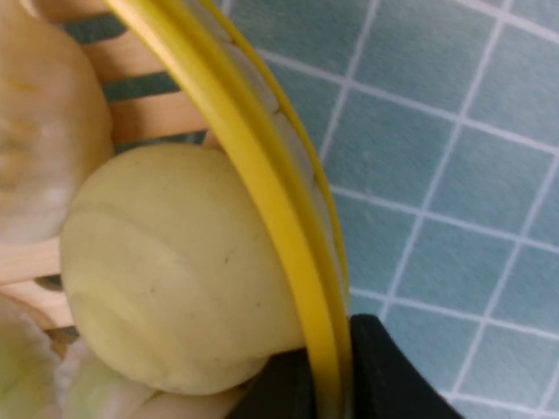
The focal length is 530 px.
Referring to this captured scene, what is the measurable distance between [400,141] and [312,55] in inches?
1.87

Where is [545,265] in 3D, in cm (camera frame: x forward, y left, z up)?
(22.9, -11.9, -2.5)

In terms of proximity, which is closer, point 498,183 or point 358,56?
point 358,56

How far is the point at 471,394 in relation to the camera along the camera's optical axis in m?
0.246

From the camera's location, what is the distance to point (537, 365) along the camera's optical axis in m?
0.245

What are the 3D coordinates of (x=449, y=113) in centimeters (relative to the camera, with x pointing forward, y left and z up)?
(20.4, -6.6, 3.8)

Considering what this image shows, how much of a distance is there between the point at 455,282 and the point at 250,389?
163 mm

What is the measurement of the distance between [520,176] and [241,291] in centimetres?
16.6

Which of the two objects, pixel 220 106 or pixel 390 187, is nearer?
pixel 220 106

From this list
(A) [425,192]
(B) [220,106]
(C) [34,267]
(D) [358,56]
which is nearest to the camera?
(B) [220,106]

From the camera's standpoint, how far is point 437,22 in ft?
0.629

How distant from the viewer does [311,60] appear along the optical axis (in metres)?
0.191

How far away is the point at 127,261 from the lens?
95 millimetres

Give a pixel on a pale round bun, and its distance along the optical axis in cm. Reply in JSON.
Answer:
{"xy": [173, 267], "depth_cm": 9.2}

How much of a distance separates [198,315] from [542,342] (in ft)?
0.680

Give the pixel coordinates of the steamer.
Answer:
[255,169]

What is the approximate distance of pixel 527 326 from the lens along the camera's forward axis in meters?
0.238

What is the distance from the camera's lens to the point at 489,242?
223 mm

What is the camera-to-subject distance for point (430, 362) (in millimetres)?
237

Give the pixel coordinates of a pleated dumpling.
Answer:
(40, 145)
